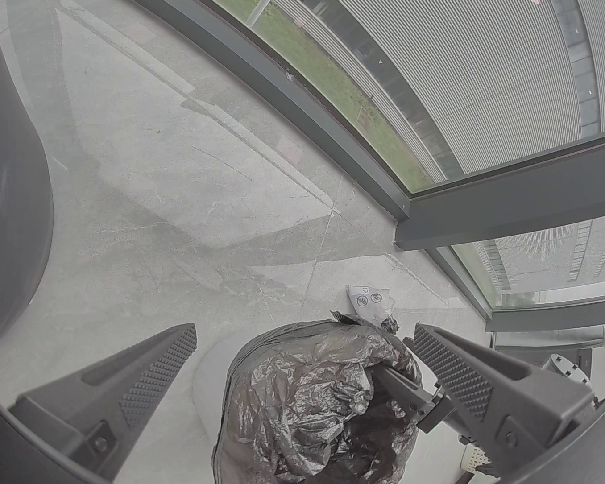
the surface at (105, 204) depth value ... 10 inches.
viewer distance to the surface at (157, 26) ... 11 inches.
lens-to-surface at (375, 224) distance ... 24 inches.
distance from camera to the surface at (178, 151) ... 12 inches.
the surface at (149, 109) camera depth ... 11 inches.
